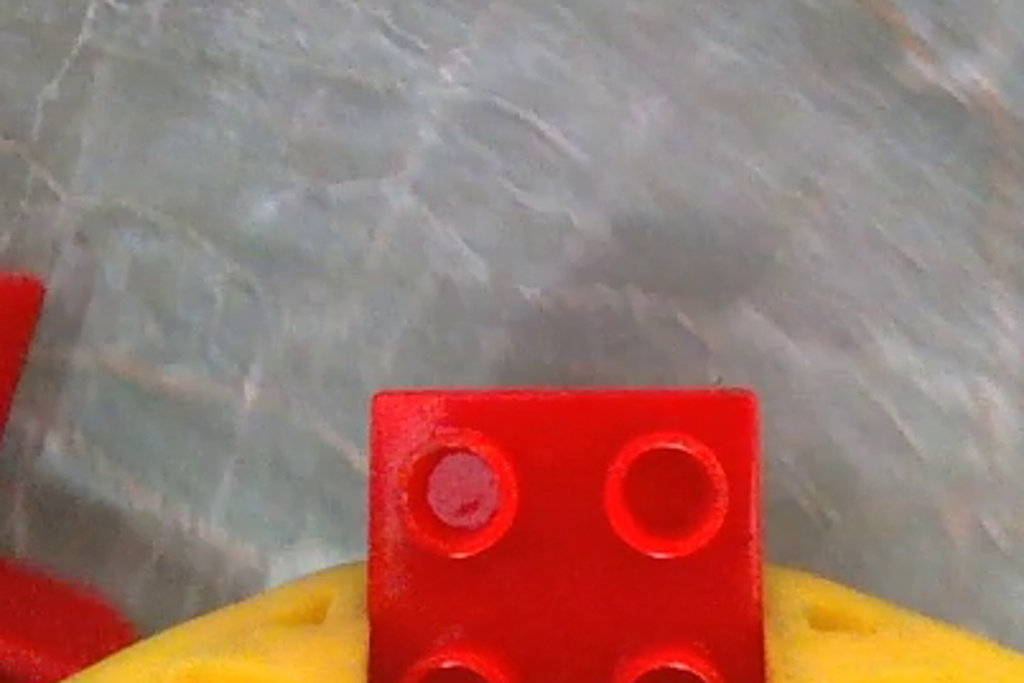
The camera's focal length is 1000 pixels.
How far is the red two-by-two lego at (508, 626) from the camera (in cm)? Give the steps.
Real span ≈ 3.0 cm
Edges: (370, 626), (762, 626)
Span in pixels = 762 - 370 = 392 px
Distance = focal length * real span / span in pixels = 1000 * 3.0 / 392 = 7.7 cm
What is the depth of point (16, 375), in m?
0.121
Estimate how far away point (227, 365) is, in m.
0.120
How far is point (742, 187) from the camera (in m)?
0.116
